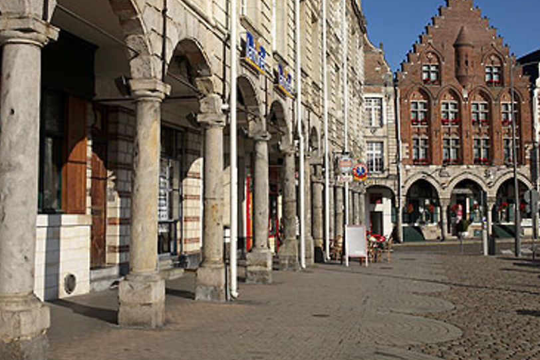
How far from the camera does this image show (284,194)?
1678 centimetres

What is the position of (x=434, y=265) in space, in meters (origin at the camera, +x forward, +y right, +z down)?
(21.43, 5.80, 3.02)

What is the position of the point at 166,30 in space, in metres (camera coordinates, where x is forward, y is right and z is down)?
(8.82, -1.53, -2.20)

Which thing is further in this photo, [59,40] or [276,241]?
[276,241]

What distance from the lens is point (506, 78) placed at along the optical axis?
48.6 m

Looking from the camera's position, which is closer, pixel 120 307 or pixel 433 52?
pixel 120 307

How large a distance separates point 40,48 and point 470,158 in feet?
148

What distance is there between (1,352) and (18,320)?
0.34 meters

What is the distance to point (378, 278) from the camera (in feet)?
52.5

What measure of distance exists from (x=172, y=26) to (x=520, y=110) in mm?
44842

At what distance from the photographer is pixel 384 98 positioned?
157 feet

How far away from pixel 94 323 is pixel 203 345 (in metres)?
2.02

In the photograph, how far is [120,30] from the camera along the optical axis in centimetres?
1046

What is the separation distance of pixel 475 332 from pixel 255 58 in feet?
23.8

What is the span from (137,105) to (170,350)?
3500mm

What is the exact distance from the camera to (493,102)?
48.2m

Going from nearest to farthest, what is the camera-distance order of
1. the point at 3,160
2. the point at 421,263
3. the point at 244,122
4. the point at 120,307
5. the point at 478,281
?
the point at 3,160, the point at 120,307, the point at 478,281, the point at 244,122, the point at 421,263

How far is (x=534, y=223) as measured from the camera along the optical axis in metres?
25.6

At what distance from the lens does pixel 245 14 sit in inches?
524

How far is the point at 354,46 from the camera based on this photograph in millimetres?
34271

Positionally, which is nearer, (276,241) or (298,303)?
(298,303)

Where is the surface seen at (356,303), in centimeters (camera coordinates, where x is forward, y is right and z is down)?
(1115, 158, 226)

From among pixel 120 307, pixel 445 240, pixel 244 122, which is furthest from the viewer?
pixel 445 240
